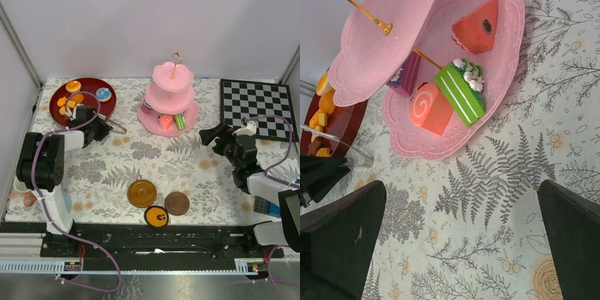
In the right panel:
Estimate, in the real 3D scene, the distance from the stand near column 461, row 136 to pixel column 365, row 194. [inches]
8.0 in
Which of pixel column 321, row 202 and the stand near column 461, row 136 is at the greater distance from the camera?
pixel column 321, row 202
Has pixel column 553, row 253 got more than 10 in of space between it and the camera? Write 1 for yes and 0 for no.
0
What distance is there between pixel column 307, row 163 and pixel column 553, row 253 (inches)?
17.8 in
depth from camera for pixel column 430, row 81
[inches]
16.1 in
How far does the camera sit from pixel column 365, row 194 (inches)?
4.8 in
